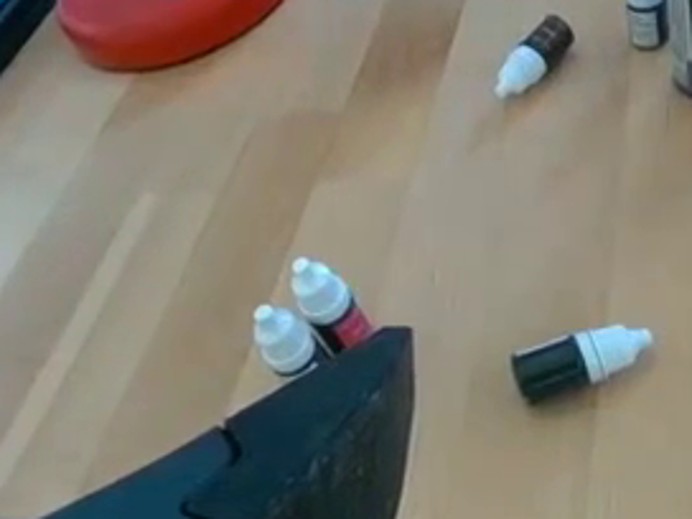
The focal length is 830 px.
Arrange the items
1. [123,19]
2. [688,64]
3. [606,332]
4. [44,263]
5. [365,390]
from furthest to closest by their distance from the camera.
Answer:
[123,19], [44,263], [688,64], [606,332], [365,390]

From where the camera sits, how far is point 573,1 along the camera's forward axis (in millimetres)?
408

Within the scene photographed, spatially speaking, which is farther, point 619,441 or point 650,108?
point 650,108

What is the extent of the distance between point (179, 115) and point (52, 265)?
102 mm

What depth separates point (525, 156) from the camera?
0.35 meters

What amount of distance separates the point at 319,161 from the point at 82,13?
7.98 inches

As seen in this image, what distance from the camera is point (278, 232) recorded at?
1.238 ft

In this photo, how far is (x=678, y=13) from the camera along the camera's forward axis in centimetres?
31.2

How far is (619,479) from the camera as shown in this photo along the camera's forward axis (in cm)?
25.4

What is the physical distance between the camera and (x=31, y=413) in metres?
0.36

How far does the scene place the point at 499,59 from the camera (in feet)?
1.31

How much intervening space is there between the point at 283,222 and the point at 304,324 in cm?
9.4

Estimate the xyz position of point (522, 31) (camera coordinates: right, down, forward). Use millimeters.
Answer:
(90, -116, 407)

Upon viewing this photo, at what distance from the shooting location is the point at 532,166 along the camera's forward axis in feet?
1.14

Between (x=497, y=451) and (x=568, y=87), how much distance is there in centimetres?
18.1

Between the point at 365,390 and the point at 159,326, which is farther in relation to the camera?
the point at 159,326

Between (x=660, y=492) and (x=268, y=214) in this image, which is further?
(x=268, y=214)

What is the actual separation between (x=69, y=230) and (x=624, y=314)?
271mm

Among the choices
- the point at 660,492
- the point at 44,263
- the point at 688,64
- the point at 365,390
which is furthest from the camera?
the point at 44,263

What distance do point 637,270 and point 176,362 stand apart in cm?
18.6

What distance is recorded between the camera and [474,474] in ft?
0.90

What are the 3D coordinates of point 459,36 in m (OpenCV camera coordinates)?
(0.059, -0.116, 0.421)

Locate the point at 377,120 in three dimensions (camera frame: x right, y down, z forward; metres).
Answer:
(0.017, -0.067, 0.403)
